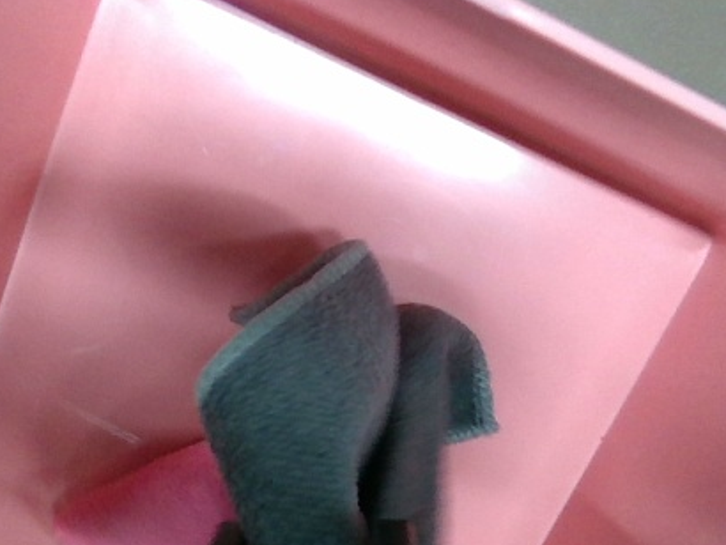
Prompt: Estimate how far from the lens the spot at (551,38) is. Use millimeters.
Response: The camera is 125 millimeters from the spot at (551,38).

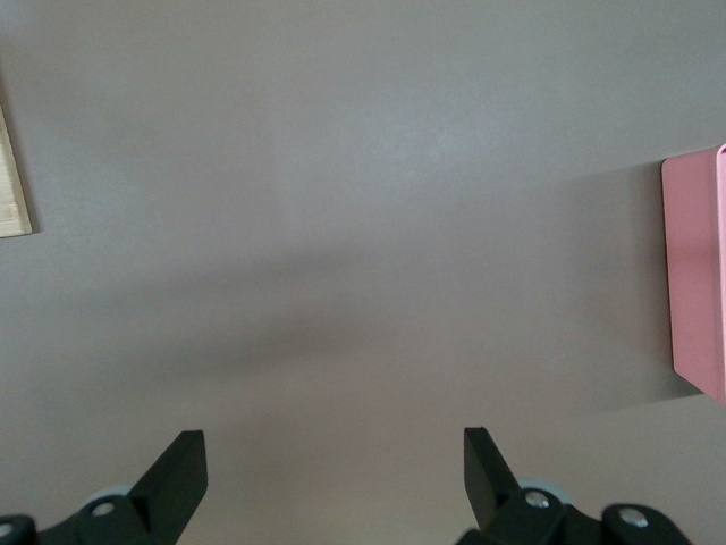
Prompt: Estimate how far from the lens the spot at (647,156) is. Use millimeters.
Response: The camera is 564 millimeters from the spot at (647,156).

